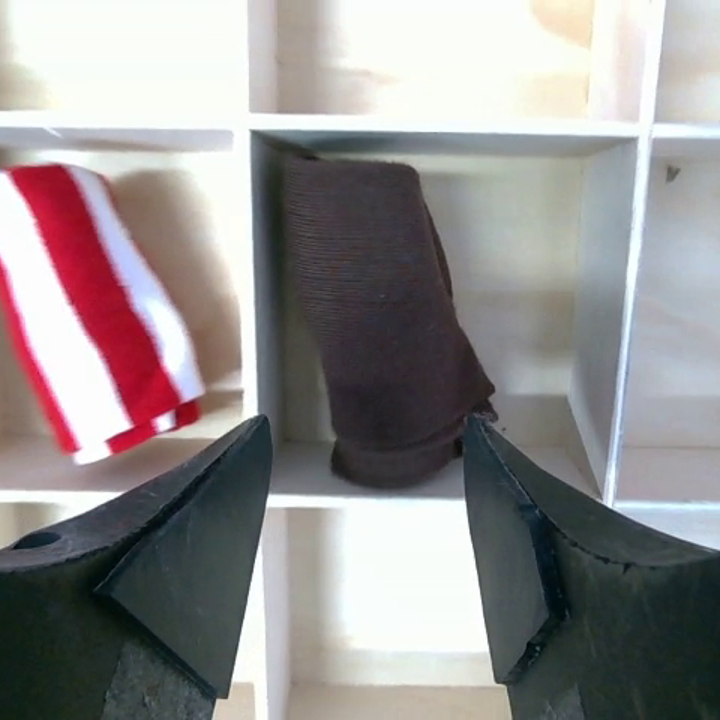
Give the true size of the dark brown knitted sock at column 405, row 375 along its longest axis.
9.6 centimetres.
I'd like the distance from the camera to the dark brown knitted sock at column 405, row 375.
17.0 centimetres.
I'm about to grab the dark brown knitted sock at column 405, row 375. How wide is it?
4.3 centimetres.
